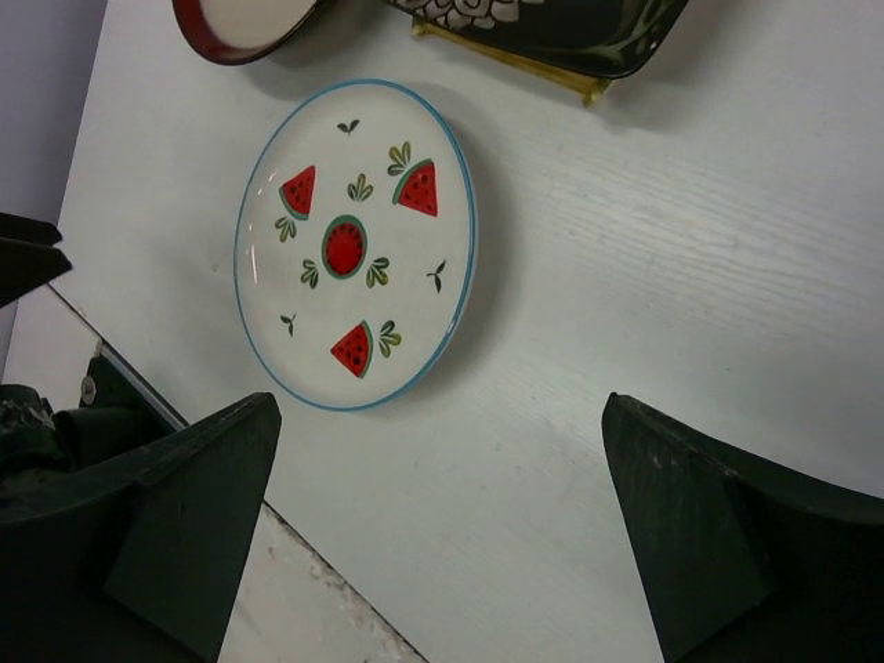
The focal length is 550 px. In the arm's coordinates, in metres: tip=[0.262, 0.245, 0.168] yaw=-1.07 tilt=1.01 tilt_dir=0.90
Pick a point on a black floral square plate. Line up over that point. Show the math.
Black floral square plate: pixel (580, 28)
Going straight down, the gripper lands at: (599, 380)
Offset right in the picture ≈ 0.007 m (measured in the arm's xy plane; from this camera angle, the point appears left of the landing spot)
Offset up in the picture ≈ 0.163 m
Picture right, in the arm's axes = (cos(yaw), sin(yaw)) = (cos(-1.07), sin(-1.07)) = (0.480, -0.877)
Picture up, in the arm's axes = (-sin(yaw), cos(yaw)) = (0.877, 0.480)
Move = offset right * picture right + offset up * picture up = 0.007 * (0.480, -0.877) + 0.163 * (0.877, 0.480) = (0.146, 0.072) m
Goal = tip + move = (0.262, 0.245) + (0.146, 0.072) = (0.408, 0.317) m
Distance to move = sqrt(0.146^2 + 0.072^2) = 0.163 m
Lined up before the move (within 0.02 m)? 0.163 >= 0.02, so no
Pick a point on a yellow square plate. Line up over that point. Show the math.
Yellow square plate: pixel (513, 57)
Going straight down, the gripper lands at: (599, 380)
Offset right in the picture ≈ -0.032 m
Offset up in the picture ≈ 0.166 m
Picture right, in the arm's axes = (cos(yaw), sin(yaw)) = (cos(-1.07), sin(-1.07)) = (0.480, -0.877)
Picture up, in the arm's axes = (-sin(yaw), cos(yaw)) = (0.877, 0.480)
Move = offset right * picture right + offset up * picture up = -0.032 * (0.480, -0.877) + 0.166 * (0.877, 0.480) = (0.130, 0.108) m
Goal = tip + move = (0.262, 0.245) + (0.130, 0.108) = (0.392, 0.353) m
Distance to move = sqrt(0.130^2 + 0.108^2) = 0.169 m
Lined up before the move (within 0.02 m)? 0.169 >= 0.02, so no
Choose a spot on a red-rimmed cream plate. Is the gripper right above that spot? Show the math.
Red-rimmed cream plate: pixel (242, 28)
Going straight down, the gripper lands at: (599, 380)
Offset right in the picture ≈ -0.239 m
Offset up in the picture ≈ 0.246 m
Picture right, in the arm's axes = (cos(yaw), sin(yaw)) = (cos(-1.07), sin(-1.07)) = (0.480, -0.877)
Picture up, in the arm's axes = (-sin(yaw), cos(yaw)) = (0.877, 0.480)
Move = offset right * picture right + offset up * picture up = -0.239 * (0.480, -0.877) + 0.246 * (0.877, 0.480) = (0.101, 0.328) m
Goal = tip + move = (0.262, 0.245) + (0.101, 0.328) = (0.363, 0.573) m
Distance to move = sqrt(0.101^2 + 0.328^2) = 0.343 m
Lined up (within 0.02 m)? 0.343 >= 0.02, so no
